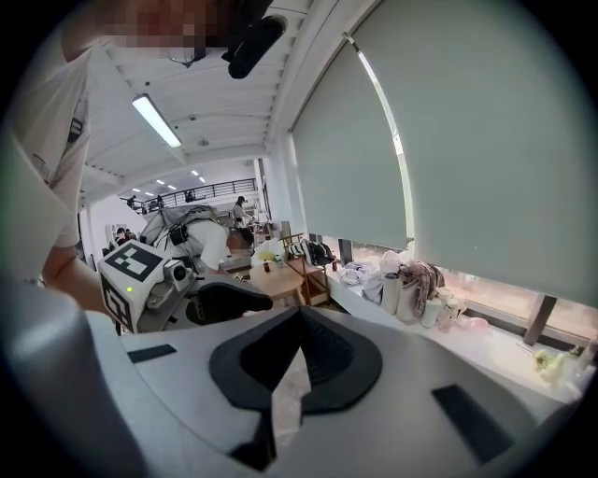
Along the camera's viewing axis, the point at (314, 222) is 216 cm out.
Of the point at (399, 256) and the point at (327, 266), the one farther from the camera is the point at (327, 266).
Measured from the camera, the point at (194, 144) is 228 cm away.
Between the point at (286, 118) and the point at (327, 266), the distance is 241 cm.
